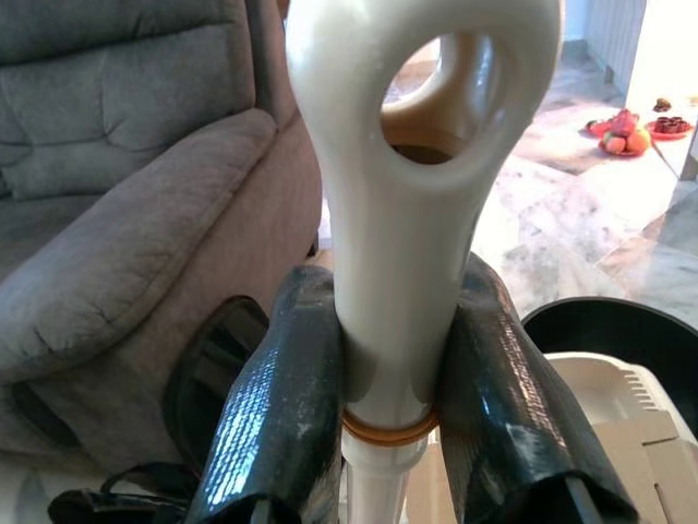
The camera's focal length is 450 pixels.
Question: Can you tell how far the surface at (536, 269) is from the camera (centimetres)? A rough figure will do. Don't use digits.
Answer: one hundred twenty-three centimetres

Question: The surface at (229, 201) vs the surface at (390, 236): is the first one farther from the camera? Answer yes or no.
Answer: yes

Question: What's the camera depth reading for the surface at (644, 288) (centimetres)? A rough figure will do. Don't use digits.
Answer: one hundred ten centimetres

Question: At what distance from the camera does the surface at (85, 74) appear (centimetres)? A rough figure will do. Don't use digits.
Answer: ninety-seven centimetres

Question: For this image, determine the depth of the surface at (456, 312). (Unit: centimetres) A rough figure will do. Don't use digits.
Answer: seven centimetres

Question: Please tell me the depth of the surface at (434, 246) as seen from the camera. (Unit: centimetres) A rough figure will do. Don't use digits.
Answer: six centimetres

